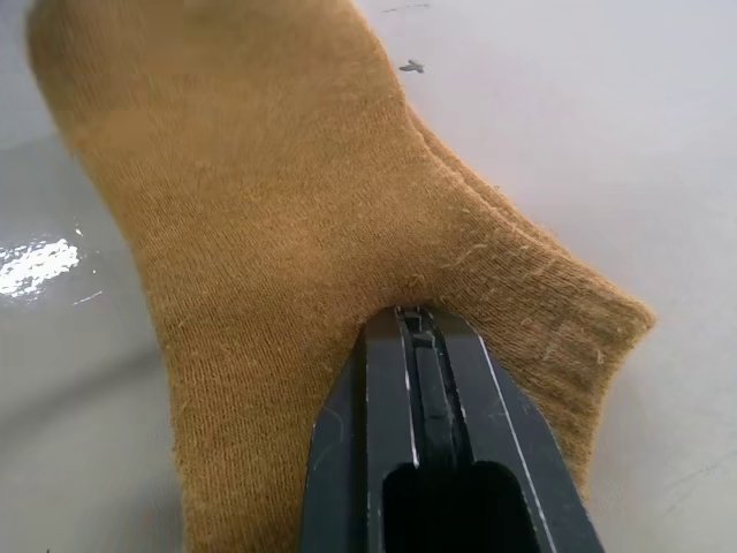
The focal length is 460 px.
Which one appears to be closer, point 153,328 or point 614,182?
point 153,328

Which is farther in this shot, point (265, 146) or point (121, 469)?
point (265, 146)

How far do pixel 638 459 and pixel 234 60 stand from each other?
0.134 meters

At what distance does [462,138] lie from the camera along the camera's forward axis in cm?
13.2

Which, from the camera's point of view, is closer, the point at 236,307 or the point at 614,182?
the point at 236,307

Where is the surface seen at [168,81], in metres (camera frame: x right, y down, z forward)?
(-0.051, -0.051, 0.119)

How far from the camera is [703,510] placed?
0.086 meters

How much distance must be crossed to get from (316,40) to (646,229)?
102 mm

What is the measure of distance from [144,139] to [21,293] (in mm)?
46

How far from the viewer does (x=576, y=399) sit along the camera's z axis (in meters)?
0.084

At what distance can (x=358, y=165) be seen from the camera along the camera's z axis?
0.111 m

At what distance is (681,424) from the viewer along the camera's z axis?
0.094m

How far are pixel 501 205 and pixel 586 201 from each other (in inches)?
1.40

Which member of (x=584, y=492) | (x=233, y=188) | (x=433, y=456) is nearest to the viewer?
(x=433, y=456)

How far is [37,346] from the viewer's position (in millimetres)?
99

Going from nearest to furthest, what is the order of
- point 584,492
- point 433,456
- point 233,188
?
point 433,456 → point 584,492 → point 233,188

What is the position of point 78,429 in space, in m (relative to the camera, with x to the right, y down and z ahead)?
(-0.057, 0.031, 0.091)

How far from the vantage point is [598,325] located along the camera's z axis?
0.279ft

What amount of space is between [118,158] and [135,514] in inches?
3.14

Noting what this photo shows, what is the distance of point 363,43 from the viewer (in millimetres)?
122

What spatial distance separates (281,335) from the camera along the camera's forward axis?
93mm

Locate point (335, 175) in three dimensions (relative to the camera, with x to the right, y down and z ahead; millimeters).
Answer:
(-6, -24, 111)
